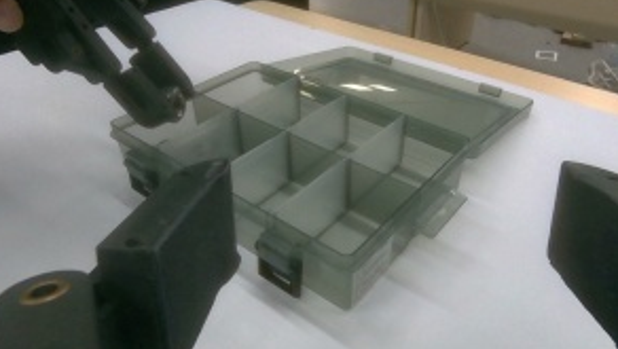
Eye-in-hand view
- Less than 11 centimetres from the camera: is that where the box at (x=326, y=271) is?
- no
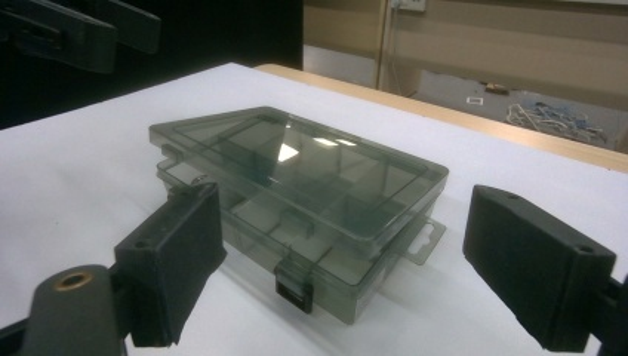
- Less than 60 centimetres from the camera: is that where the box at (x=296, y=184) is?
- yes
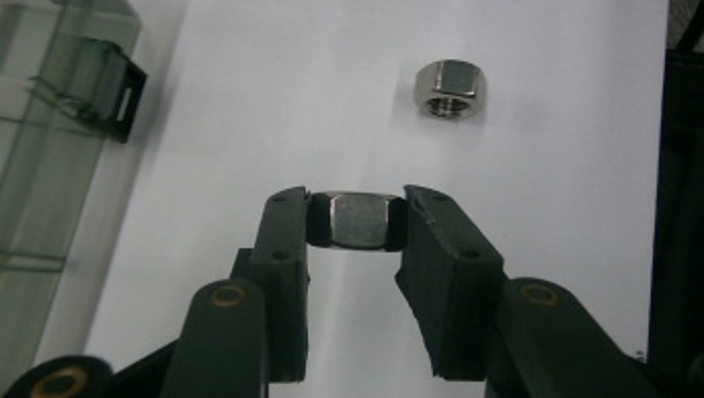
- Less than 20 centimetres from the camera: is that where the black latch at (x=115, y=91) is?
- yes
